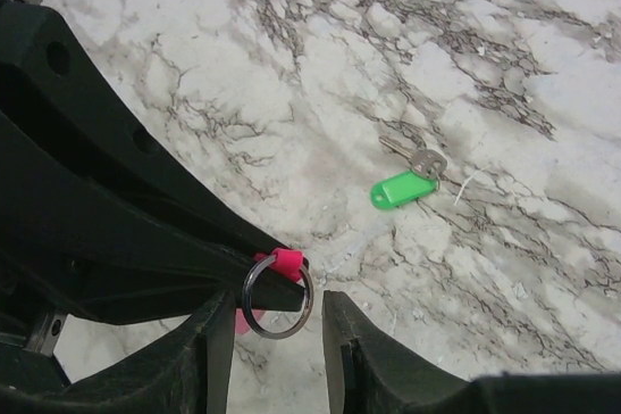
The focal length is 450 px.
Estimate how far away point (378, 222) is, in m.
0.32
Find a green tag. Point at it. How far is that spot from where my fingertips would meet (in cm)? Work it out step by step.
Where the fingertips would meet: pixel (277, 299), depth ≈ 14.9 cm
Green tag: pixel (403, 188), depth ≈ 32.0 cm
Ahead = object depth − fingertip depth = 32.0 − 14.9 = 17.1 cm
Right of the fingertips ≈ 8.2 cm
Down from the fingertips ≈ -5.8 cm
Distance = √(ahead² + right² + down²) = √(17.1² + 8.2² + (-5.8)²) = 19.8 cm
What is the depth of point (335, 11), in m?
0.38
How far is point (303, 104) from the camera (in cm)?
35.7
